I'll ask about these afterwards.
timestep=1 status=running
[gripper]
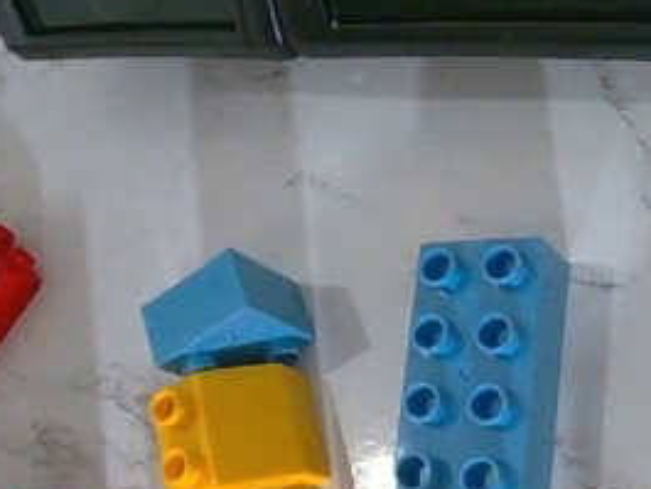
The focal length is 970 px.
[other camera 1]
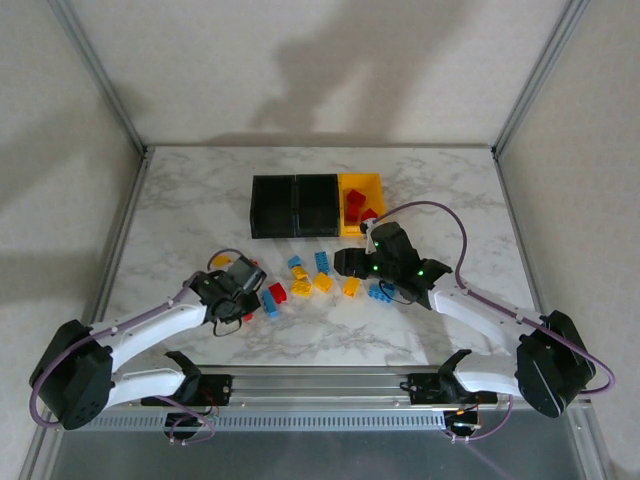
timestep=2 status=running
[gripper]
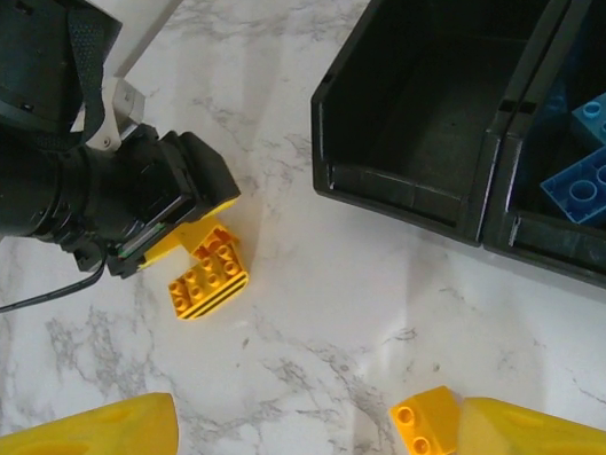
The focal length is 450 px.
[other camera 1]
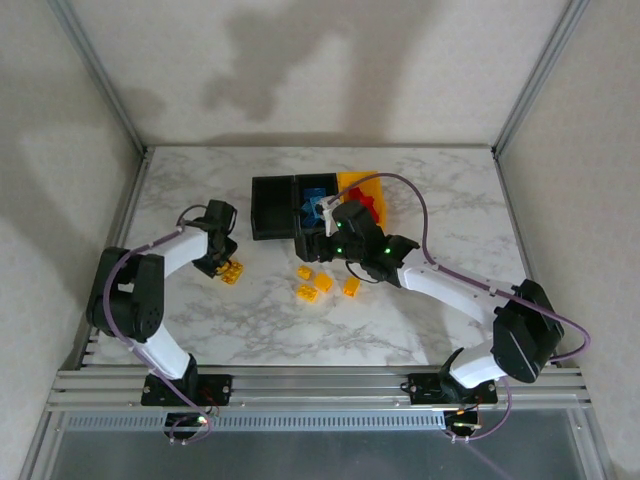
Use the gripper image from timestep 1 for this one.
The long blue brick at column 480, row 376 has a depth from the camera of twenty-one centimetres.
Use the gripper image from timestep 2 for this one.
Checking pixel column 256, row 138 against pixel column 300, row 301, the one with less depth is pixel column 300, row 301.
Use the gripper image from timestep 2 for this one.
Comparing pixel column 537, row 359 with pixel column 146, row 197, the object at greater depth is pixel column 146, row 197.
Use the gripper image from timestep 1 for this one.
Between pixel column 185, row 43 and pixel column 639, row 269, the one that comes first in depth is pixel column 639, row 269.
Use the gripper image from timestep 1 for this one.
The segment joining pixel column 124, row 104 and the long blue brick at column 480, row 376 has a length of eighteen centimetres.
